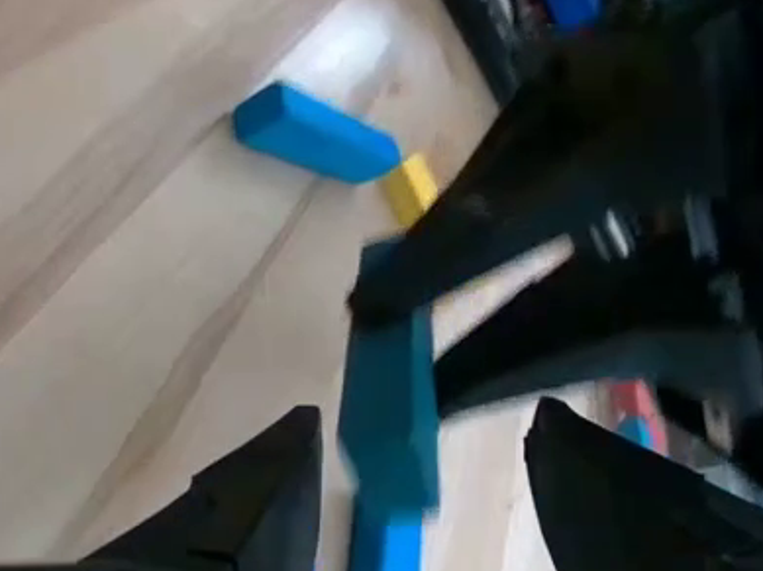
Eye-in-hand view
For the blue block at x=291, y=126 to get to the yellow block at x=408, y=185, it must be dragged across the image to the right.
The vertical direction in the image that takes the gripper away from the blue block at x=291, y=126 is down.
